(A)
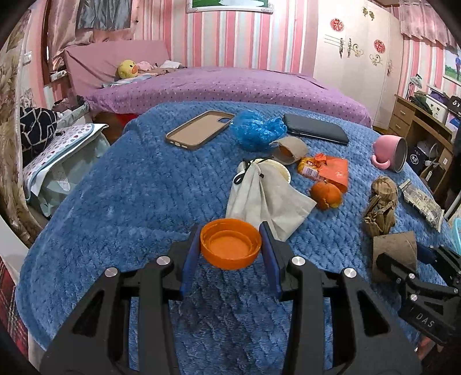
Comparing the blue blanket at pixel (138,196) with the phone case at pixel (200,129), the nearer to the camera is the blue blanket.
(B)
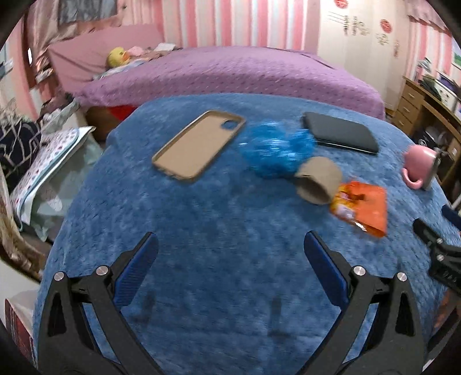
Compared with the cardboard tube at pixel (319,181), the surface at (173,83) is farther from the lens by 62.0 cm.
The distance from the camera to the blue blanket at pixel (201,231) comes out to 16.5 cm.
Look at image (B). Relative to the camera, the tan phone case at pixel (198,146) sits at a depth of 24.1 cm.
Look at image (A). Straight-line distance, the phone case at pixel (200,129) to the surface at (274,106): 22.9 cm.
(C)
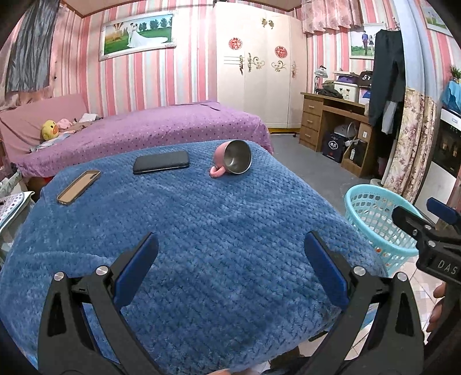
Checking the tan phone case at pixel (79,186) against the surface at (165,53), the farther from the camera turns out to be the surface at (165,53).
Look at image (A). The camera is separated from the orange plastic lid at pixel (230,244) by 11.3 cm.
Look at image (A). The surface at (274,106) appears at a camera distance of 42.9 cm.
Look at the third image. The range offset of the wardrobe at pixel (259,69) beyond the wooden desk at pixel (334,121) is 30.3 cm.
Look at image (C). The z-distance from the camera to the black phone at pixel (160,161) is 44.2 cm.
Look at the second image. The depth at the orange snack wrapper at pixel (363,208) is 16.3 cm.
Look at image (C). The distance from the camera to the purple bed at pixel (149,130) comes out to 100.4 cm.
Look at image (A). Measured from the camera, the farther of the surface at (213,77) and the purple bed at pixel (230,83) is the surface at (213,77).
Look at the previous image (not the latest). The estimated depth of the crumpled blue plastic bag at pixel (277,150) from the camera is 18.0 cm.
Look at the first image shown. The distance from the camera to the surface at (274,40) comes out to 200.1 cm.
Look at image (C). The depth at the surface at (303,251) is 23.0 cm.
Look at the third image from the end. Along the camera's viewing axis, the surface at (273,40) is 200.3 cm out.
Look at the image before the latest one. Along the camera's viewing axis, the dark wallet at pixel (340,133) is 25.6 cm out.
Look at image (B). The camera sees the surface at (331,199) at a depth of 16.2 cm.
